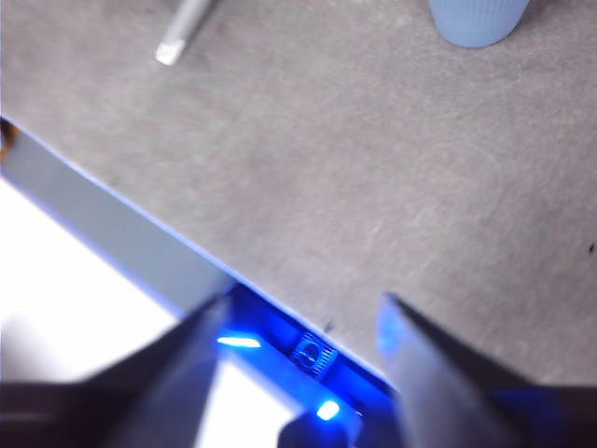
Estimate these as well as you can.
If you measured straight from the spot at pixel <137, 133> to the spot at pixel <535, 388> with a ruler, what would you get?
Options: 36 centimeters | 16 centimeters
36 centimeters
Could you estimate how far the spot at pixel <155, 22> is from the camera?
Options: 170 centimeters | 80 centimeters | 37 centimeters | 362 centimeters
37 centimeters
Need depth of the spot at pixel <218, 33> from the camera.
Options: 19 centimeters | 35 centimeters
35 centimeters
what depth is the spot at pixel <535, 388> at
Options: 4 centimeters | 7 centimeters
7 centimeters
